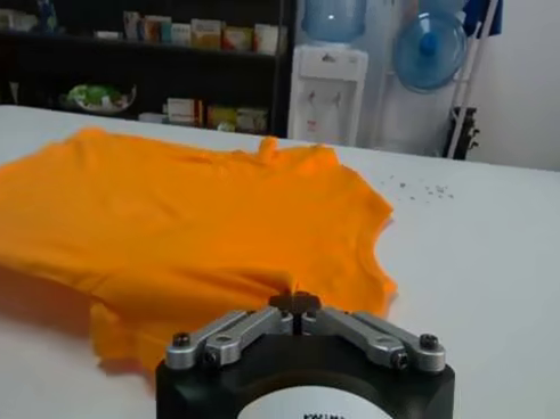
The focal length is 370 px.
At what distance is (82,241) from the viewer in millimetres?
369

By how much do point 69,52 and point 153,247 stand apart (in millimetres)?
2121

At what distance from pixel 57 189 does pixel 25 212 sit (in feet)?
0.20

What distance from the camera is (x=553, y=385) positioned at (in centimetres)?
27.1

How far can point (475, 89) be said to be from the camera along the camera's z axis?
1779 millimetres

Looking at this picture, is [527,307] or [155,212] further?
[155,212]

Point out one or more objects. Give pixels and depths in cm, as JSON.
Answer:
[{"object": "shirt", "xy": [156, 215], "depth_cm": 43.5}]

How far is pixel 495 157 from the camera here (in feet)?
6.29

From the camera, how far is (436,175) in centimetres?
61.1

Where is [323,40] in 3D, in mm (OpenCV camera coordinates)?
(179, -699, 1544)

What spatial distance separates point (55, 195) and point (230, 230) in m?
0.23

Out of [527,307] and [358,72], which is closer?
[527,307]

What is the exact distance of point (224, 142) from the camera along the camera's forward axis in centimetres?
69.0

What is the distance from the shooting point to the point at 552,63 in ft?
5.52

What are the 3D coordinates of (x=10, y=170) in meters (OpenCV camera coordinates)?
(-0.370, -0.054, 0.504)

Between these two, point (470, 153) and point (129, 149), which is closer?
point (129, 149)

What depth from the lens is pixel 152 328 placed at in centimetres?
27.3

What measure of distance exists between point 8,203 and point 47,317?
0.705 feet
